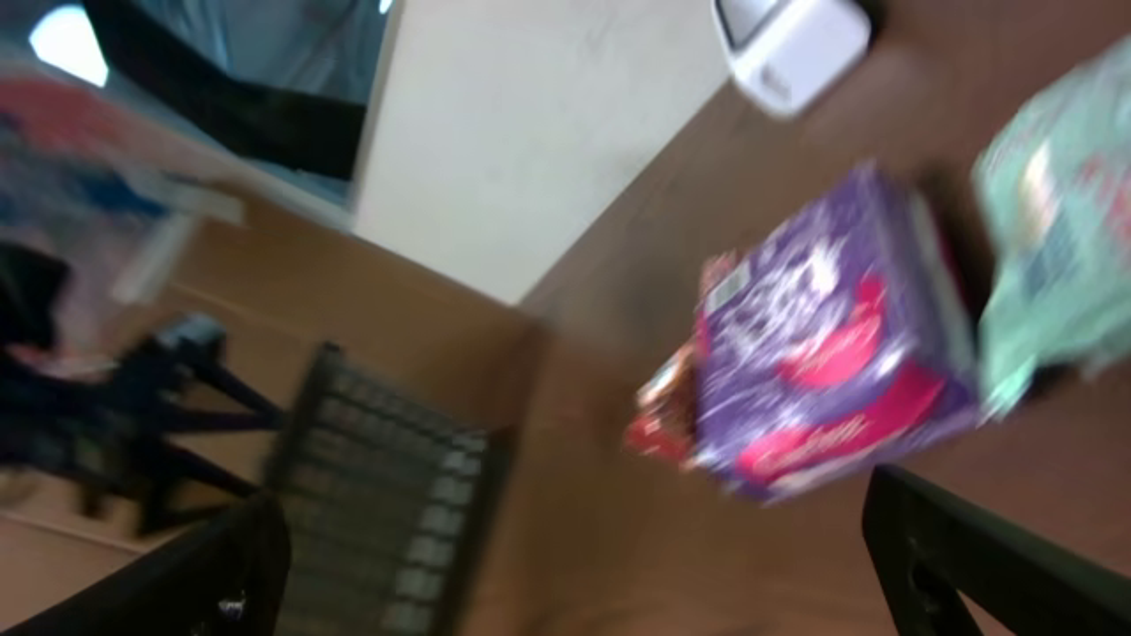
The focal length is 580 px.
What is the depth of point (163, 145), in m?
1.005
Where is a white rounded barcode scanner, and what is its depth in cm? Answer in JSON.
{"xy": [796, 41], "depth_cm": 39.3}
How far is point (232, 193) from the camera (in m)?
1.030
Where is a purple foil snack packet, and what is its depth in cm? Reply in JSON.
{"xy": [838, 370], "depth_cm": 21.8}
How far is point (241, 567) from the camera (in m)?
0.081
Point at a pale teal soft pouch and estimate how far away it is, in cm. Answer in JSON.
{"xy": [1054, 165], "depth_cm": 19.3}
